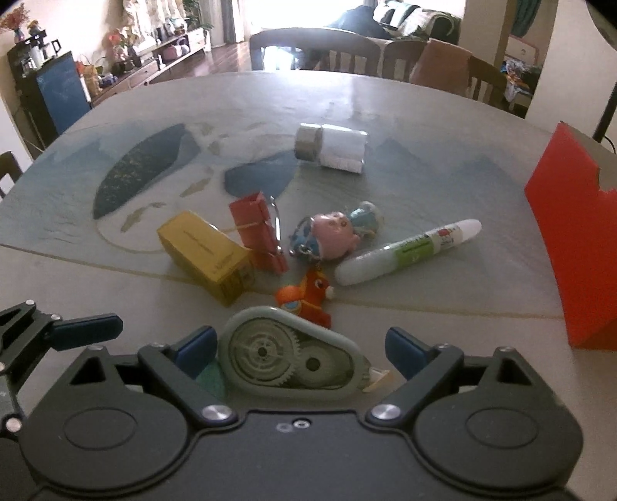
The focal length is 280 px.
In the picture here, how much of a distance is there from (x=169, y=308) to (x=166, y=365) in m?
0.120

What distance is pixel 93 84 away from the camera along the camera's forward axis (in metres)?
1.562

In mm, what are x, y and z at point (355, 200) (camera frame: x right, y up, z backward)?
(45, 53, -238)

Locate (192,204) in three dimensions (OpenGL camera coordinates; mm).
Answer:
(-97, 52, -238)

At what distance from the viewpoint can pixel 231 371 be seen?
5.49 inches

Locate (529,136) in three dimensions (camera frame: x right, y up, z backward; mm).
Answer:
(398, 223, -350)

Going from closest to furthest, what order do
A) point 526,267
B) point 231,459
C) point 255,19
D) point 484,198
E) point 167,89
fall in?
point 231,459 < point 526,267 < point 484,198 < point 167,89 < point 255,19

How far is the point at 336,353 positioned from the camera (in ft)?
0.463

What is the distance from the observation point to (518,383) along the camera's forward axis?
0.207 feet

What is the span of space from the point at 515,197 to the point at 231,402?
1.089 feet

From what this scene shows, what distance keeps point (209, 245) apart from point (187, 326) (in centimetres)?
5.5

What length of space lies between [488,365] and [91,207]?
0.348 meters

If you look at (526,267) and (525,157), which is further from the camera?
(525,157)

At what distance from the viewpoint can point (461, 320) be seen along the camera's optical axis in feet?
0.565

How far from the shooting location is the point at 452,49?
0.610 m

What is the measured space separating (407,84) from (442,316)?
440 millimetres

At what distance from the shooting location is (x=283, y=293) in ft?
0.555

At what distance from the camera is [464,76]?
662mm

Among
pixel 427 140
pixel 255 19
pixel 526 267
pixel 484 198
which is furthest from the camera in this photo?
pixel 255 19

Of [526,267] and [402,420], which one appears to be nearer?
[402,420]

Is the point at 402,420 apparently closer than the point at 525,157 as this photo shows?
Yes

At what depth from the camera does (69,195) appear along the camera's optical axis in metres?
0.262

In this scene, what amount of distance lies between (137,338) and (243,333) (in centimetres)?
8.5
